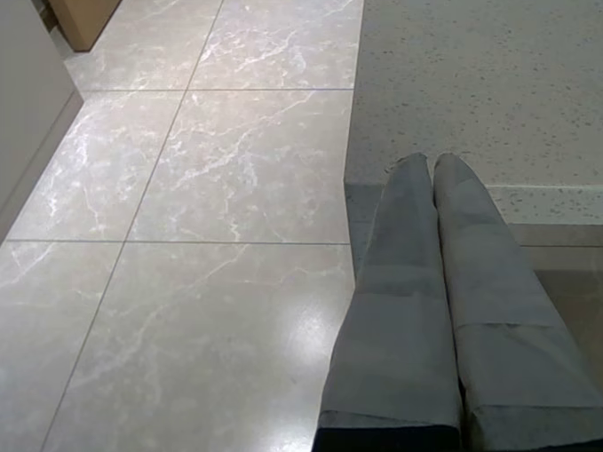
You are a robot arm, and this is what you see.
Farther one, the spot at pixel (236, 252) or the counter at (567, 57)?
spot at pixel (236, 252)
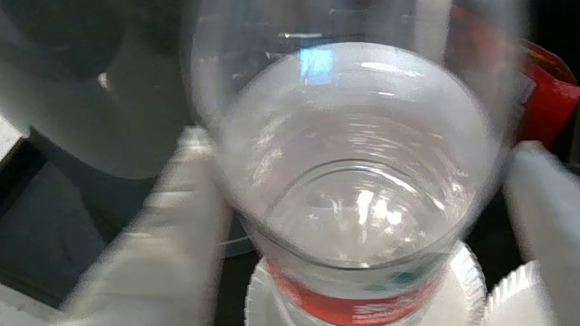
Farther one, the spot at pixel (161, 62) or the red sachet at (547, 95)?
red sachet at (547, 95)
